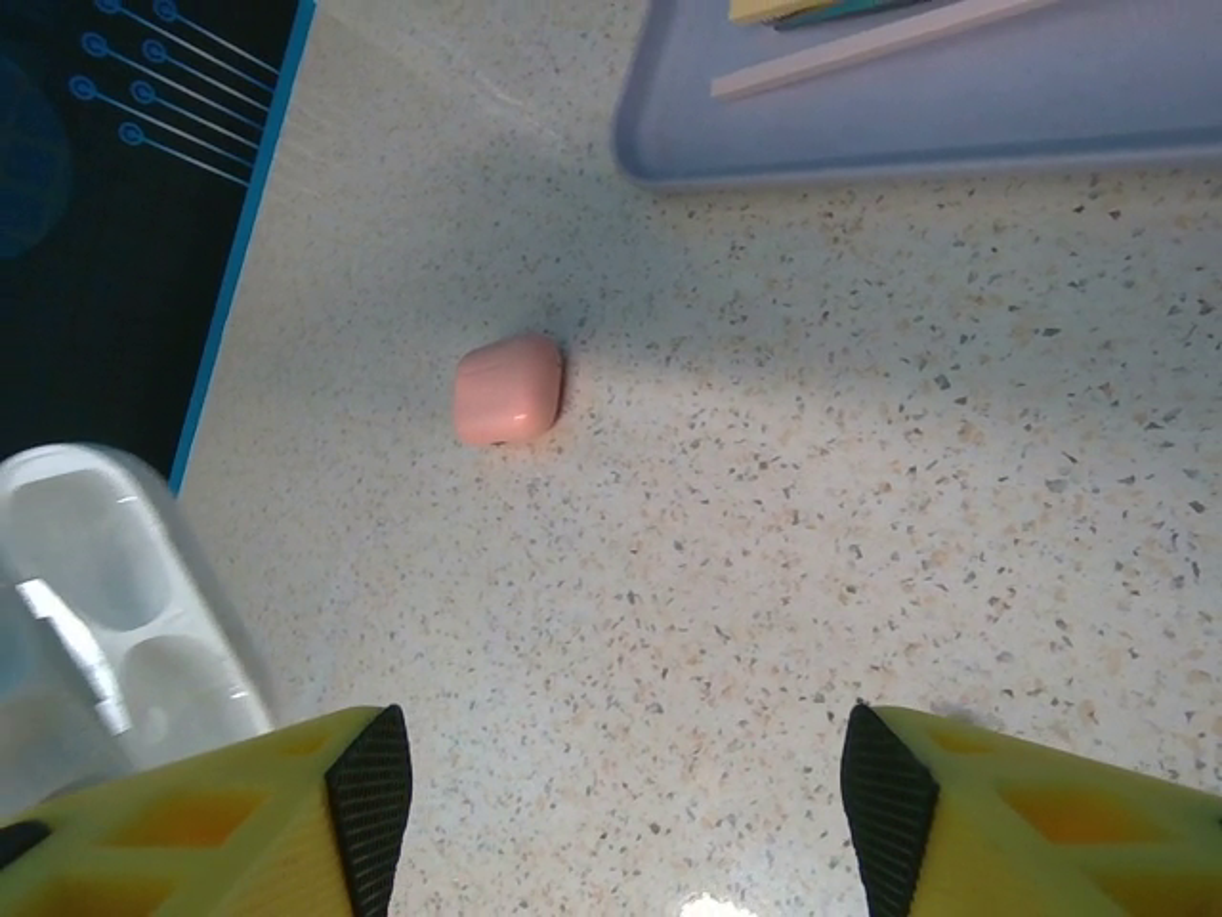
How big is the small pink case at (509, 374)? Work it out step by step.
Physical span ≈ 4.4 cm
Edges: (509, 337), (509, 442)
Span in pixels = 442 − 337 = 105 px
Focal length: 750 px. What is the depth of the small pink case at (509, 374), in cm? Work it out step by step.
Distance from the camera = focal length × physical span / span in pixels = 750 × 4.4 / 105 = 31.4 cm
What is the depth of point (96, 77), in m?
0.61
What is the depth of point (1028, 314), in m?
0.19
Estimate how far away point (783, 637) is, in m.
0.22
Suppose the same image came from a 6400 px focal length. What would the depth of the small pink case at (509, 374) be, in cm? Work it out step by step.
Distance from the camera = focal length × physical span / span in pixels = 6400 × 4.4 / 105 = 268.2 cm
